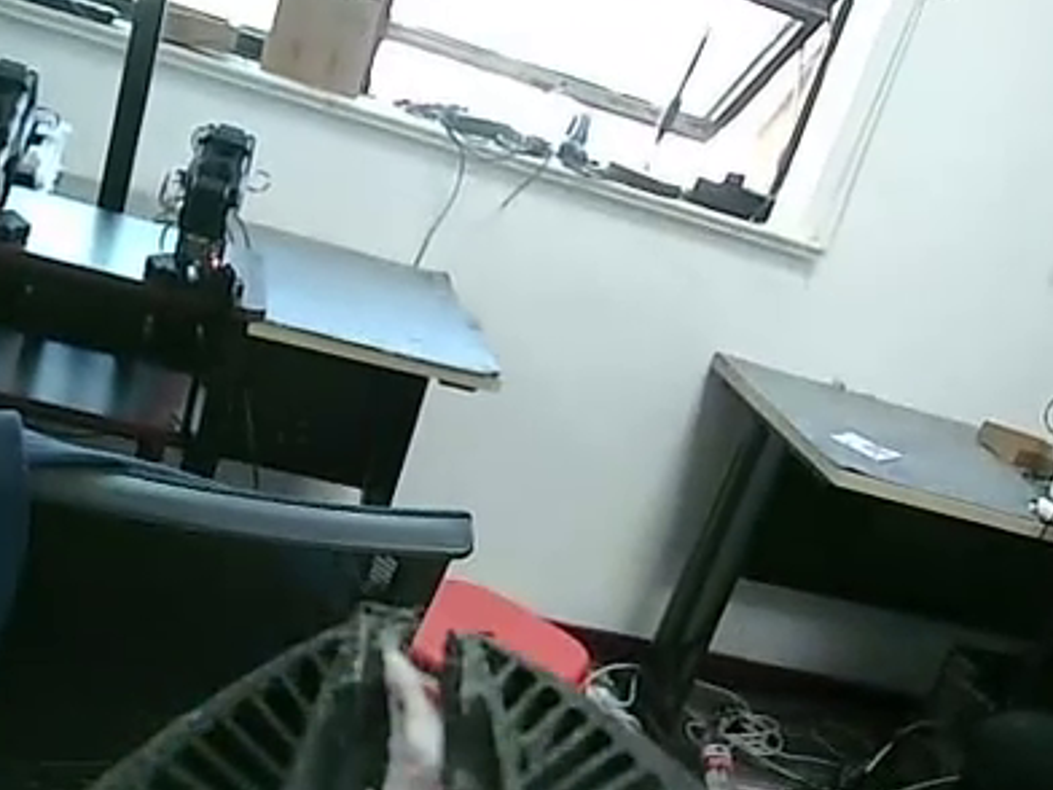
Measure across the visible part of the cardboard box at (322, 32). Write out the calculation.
Real size: about 16.2 cm
Edges: (275, 18), (373, 47)
Apparent size = sqrt((373 - 275)^2 + (47 - 18)^2) = 102 px
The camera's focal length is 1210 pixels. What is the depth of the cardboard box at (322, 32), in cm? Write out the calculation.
Distance from the camera = focal length * real size / apparent size = 1210 * 16.2 / 102 = 192.2 cm
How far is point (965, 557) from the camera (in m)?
2.210
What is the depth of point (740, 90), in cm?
216.4
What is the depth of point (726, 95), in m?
2.169
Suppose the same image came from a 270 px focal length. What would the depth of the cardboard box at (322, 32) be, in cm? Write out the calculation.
Distance from the camera = focal length * real size / apparent size = 270 * 16.2 / 102 = 42.9 cm
